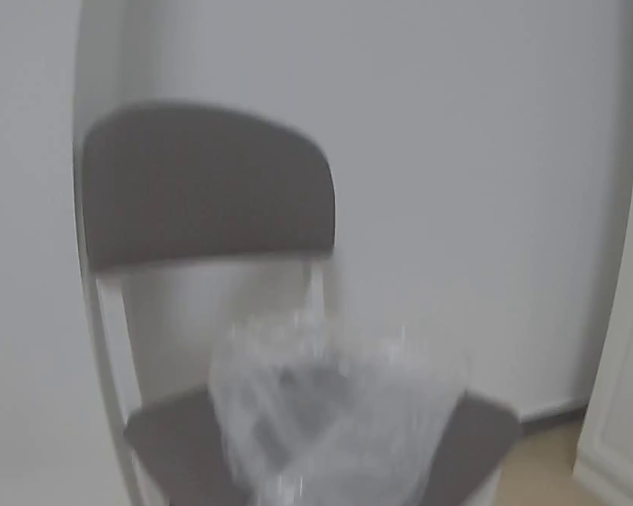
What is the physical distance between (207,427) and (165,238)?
23.1 cm

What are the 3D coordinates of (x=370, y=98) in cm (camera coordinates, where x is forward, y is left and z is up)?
(80.7, -10.1, 31.7)

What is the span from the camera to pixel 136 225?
46.3 cm

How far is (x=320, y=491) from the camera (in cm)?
23.4

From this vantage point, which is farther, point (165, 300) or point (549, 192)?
point (549, 192)

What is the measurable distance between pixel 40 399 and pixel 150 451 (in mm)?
195

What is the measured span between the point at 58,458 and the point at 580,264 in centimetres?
128.2

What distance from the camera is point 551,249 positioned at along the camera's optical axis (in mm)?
964

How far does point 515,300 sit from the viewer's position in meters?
0.952

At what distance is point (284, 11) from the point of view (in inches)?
29.37

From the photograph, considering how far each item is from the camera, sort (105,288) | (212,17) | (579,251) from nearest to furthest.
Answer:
(105,288)
(212,17)
(579,251)

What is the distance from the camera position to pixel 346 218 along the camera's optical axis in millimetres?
820

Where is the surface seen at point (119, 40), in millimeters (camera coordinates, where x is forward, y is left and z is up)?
(653, 343, 382)

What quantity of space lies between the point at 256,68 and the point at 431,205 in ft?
1.483

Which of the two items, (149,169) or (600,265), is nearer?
(149,169)

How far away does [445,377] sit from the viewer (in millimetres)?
443

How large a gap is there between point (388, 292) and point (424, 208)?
7.93 inches

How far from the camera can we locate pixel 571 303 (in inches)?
39.93

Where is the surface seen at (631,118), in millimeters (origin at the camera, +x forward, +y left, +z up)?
(988, -920, 475)

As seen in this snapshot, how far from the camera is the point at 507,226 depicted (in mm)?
919

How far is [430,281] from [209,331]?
492 mm

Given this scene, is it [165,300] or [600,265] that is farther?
[600,265]

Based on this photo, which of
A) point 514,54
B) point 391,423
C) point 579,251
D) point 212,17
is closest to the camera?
point 391,423
